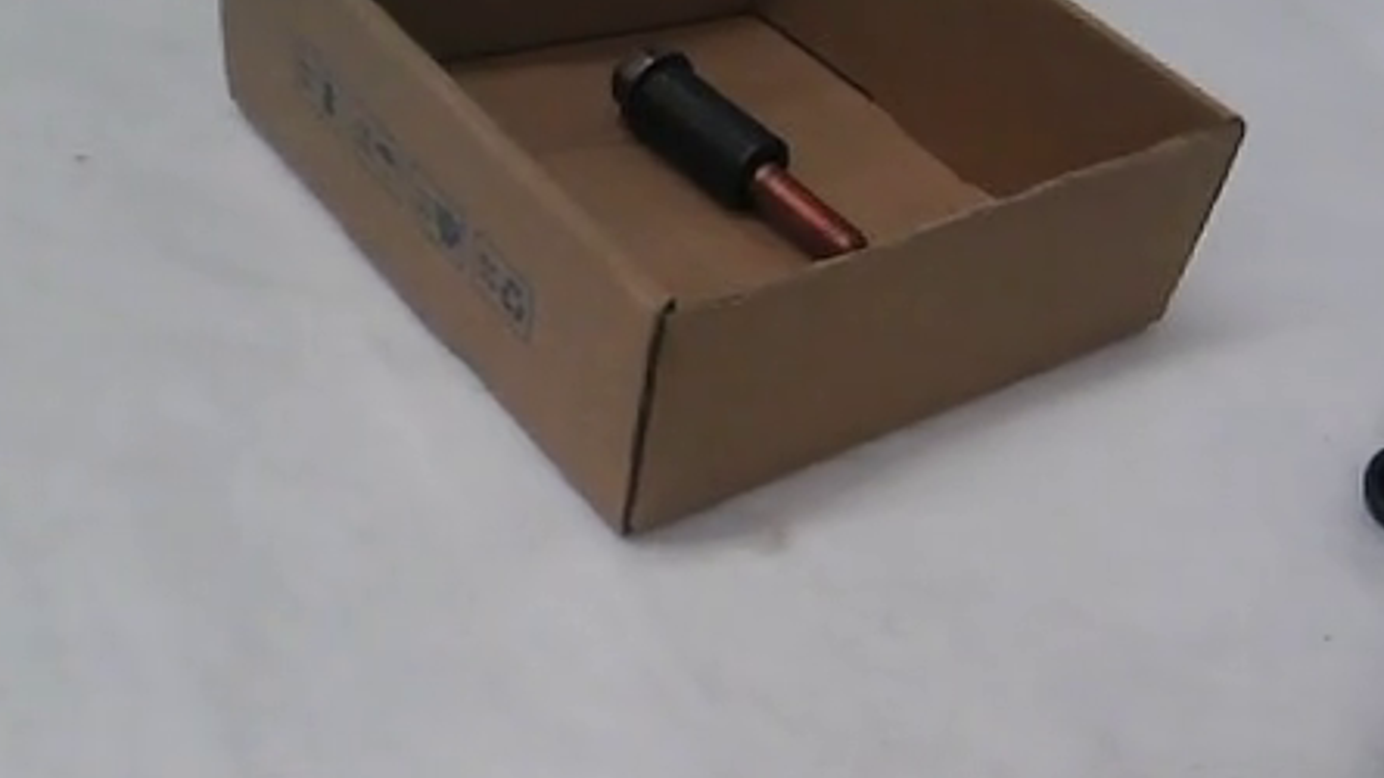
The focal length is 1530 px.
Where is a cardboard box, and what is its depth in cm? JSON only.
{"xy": [987, 262], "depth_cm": 28.2}
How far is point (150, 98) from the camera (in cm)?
32.0
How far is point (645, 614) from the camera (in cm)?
25.1
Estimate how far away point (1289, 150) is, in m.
0.425
